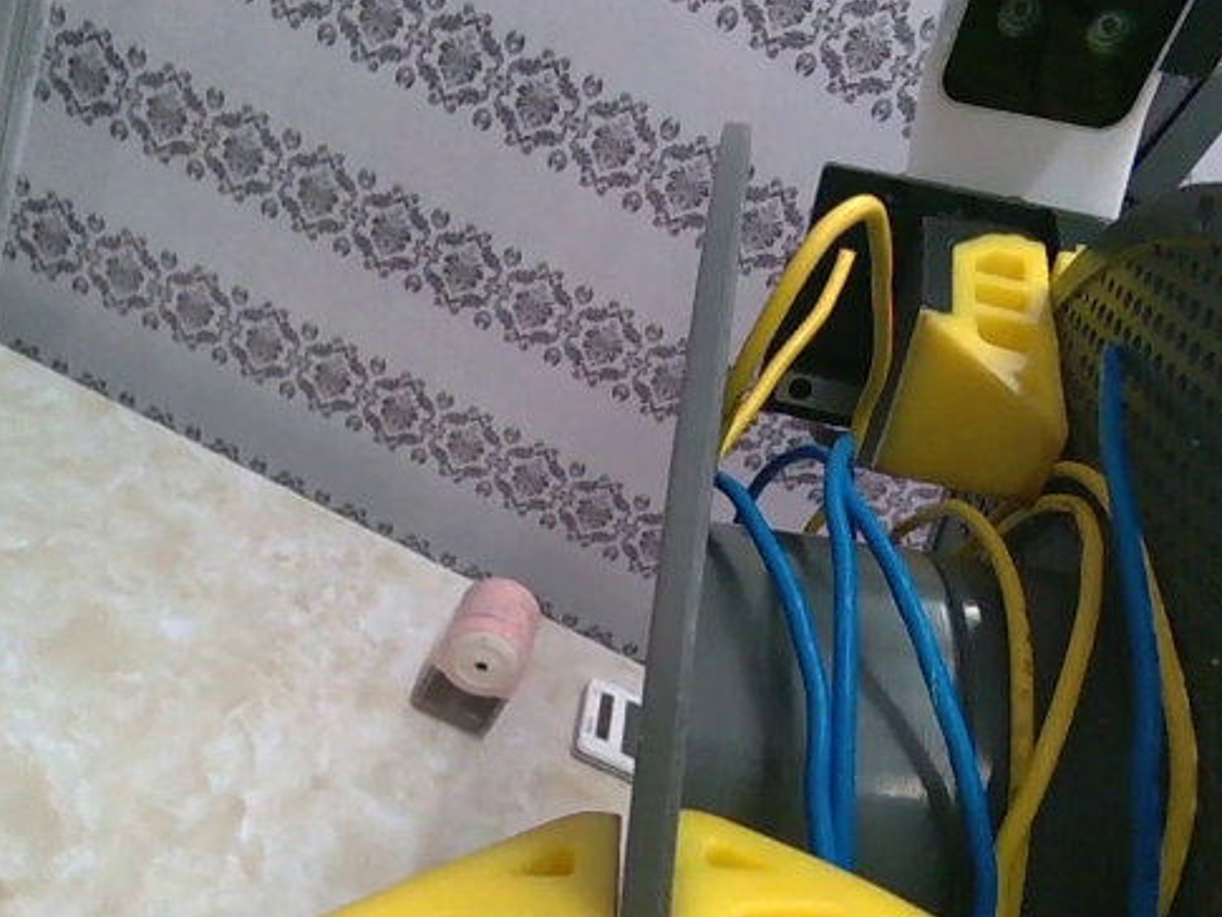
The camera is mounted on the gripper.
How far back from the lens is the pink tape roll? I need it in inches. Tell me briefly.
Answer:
The depth of the pink tape roll is 24.4 inches.
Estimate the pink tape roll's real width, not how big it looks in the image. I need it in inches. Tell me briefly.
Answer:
The real width of the pink tape roll is roughly 2.1 inches.
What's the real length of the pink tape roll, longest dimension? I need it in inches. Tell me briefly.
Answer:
Tip to tip, the pink tape roll measures about 3.1 inches.
